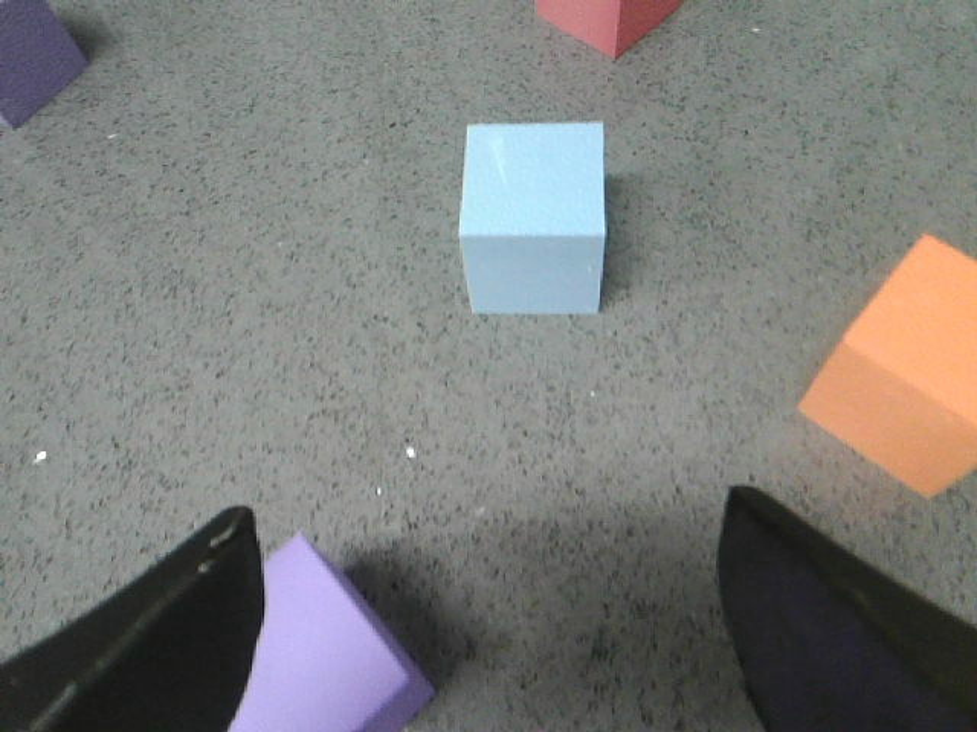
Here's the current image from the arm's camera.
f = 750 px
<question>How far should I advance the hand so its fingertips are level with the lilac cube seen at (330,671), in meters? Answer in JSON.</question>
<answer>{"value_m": 0.082}</answer>
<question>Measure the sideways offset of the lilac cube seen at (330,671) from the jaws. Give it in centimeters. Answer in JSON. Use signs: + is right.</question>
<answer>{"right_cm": -5.0}</answer>
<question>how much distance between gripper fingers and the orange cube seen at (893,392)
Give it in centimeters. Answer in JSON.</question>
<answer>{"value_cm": 21.0}</answer>
